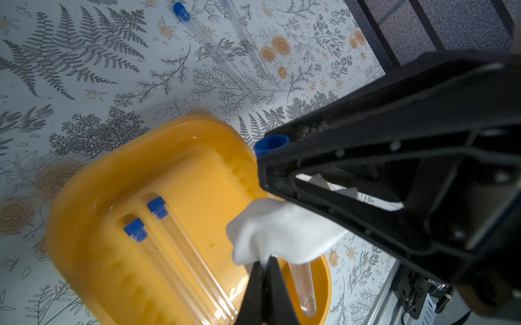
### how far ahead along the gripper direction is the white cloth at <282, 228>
0.006 metres

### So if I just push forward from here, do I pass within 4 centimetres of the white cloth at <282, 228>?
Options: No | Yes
Yes

